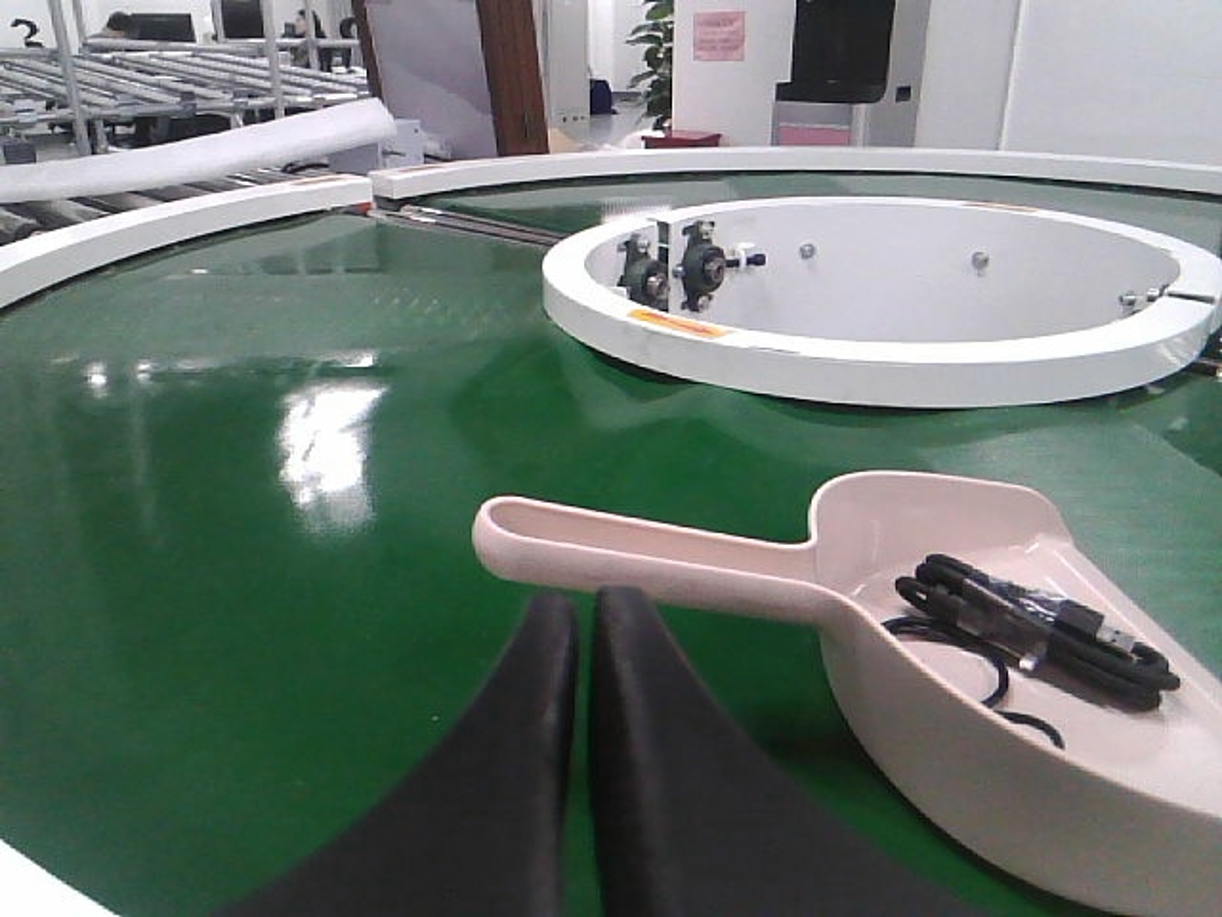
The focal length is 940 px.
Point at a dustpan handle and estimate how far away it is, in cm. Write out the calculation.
Position in the image: (541, 543)
Edge pixels: (474, 532), (821, 587)
Apparent span = √((821 − 474)² + (587 − 532)²) = 351 px
True span ≈ 11.6 cm
Depth = focal length × true span ÷ apparent span = 940 × 11.6 ÷ 351 = 31.1 cm
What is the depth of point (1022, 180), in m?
1.536
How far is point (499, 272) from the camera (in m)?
0.987
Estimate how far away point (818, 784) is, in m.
0.324
